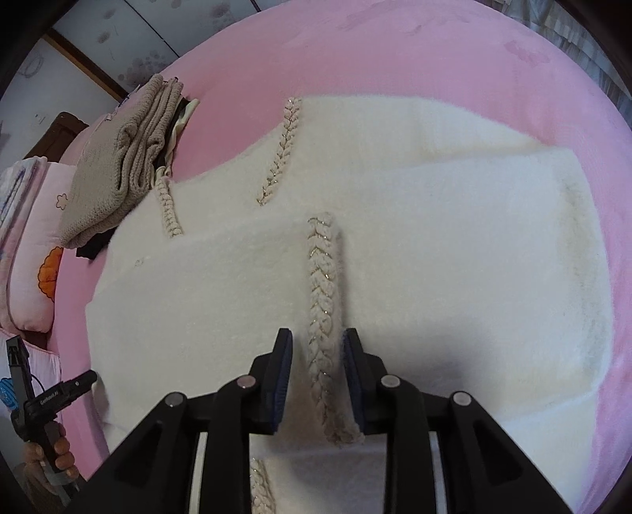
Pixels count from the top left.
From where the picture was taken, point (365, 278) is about 13.5 centimetres away.
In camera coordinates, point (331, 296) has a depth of 12.7 centimetres.
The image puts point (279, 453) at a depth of 11.9 centimetres.
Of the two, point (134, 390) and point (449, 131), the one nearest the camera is point (449, 131).
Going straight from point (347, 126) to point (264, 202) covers 9.0 centimetres.
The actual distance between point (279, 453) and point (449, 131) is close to 25.3 centimetres.
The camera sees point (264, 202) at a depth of 17.5 centimetres.
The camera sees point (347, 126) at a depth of 16.6 centimetres.
